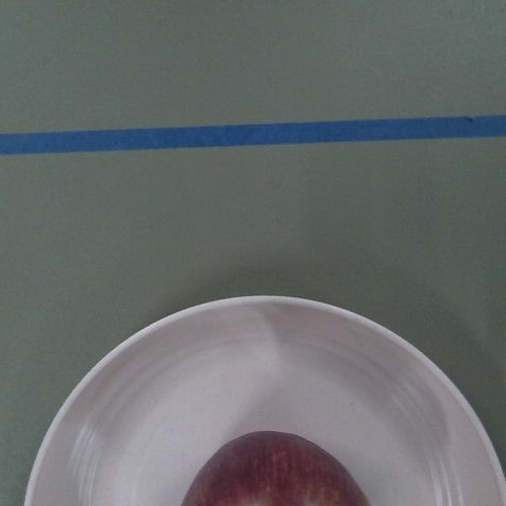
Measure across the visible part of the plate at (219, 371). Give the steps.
Physical size ≈ 16.4 cm
Edges: (65, 401), (465, 401)
Apparent size = 465 − 65 = 400 px
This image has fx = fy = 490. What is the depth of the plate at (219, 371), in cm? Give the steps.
Distance = focal length × physical size ÷ apparent size = 490 × 16.4 ÷ 400 = 20.1 cm
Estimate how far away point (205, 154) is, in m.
0.23
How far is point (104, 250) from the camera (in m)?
0.23
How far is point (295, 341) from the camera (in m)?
0.22
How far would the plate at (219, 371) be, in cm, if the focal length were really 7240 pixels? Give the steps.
Distance = focal length × physical size ÷ apparent size = 7240 × 16.4 ÷ 400 = 296.8 cm
